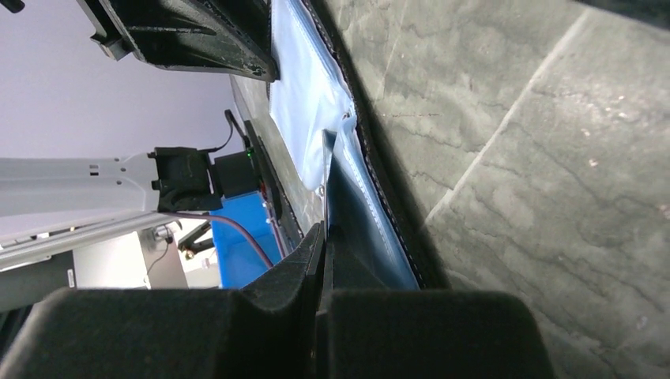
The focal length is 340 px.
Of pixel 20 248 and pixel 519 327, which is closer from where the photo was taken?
pixel 519 327

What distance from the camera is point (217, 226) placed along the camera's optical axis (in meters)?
0.694

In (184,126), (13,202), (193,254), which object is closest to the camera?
(13,202)

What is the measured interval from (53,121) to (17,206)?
0.323m

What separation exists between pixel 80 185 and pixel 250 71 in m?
0.336

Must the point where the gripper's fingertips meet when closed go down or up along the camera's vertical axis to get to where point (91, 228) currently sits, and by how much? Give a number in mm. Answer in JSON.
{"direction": "down", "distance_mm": 75}

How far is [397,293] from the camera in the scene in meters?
0.033

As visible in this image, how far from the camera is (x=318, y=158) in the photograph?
155 millimetres

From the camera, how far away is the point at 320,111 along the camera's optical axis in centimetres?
14.0

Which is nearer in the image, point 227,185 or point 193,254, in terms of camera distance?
point 227,185

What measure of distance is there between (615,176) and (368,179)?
70mm

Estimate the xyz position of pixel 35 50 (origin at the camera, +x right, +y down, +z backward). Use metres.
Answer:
(-0.492, -0.221, -0.547)

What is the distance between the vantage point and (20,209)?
37.5 cm

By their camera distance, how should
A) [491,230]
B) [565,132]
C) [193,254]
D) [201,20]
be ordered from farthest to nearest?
[193,254]
[201,20]
[491,230]
[565,132]

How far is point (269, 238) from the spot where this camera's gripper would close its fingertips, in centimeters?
53.7

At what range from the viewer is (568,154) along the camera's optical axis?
53 millimetres

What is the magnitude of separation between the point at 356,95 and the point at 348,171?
26 millimetres

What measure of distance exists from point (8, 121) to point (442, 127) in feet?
2.575

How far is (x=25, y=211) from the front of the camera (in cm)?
38.1

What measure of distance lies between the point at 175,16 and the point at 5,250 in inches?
35.39

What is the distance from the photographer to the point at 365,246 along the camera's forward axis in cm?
12.4

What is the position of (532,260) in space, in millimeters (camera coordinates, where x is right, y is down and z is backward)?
(37, 14, -66)

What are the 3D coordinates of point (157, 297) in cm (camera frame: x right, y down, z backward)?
(-1.8, 1.1, -3.3)

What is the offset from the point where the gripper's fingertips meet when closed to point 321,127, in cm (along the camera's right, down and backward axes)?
(-0.3, -4.4, 0.5)

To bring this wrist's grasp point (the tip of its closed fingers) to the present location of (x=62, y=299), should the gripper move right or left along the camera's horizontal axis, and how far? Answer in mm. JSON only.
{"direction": "left", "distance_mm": 21}

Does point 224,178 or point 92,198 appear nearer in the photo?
point 92,198

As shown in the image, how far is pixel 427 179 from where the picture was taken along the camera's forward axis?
9.4 centimetres
